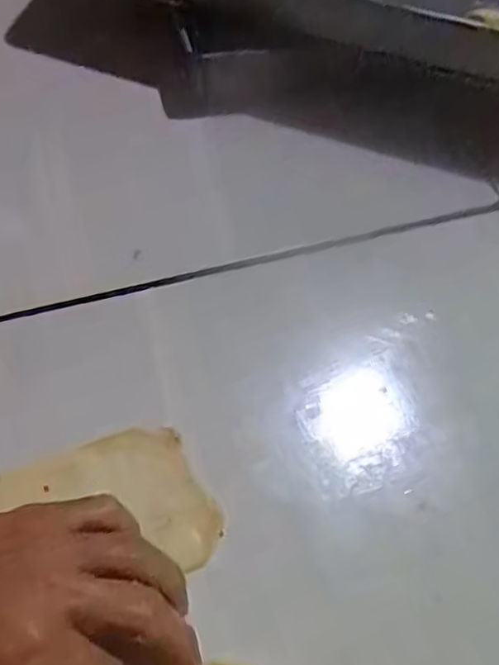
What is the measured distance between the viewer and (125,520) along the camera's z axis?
293 mm

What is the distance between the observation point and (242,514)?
470mm

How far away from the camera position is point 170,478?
1.125 ft

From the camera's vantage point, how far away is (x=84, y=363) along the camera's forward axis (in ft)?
1.32

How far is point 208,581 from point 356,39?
0.42 meters

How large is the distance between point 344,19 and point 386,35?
3.3 centimetres

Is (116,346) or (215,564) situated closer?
(116,346)

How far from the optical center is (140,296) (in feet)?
1.30

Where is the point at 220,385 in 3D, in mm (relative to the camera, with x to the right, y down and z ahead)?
(-21, 38, 446)

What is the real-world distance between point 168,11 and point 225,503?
1.270 feet

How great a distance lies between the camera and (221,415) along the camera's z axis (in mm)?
454

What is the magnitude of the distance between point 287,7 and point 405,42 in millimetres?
91

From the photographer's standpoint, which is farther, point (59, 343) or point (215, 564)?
point (215, 564)

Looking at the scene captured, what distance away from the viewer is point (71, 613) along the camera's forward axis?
10.00 inches

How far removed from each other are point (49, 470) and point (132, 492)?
0.05m

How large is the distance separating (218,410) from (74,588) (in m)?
0.20

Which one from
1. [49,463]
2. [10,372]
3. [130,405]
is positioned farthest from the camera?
[130,405]

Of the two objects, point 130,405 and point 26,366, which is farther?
point 130,405

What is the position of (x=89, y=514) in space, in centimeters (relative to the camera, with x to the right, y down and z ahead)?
(-7.6, 8.6, 29.0)

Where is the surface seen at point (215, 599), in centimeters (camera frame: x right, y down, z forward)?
(-2.6, 19.7, 46.1)

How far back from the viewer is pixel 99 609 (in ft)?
0.85

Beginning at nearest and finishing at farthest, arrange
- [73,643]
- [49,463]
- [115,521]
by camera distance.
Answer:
1. [73,643]
2. [115,521]
3. [49,463]

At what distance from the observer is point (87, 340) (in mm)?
398
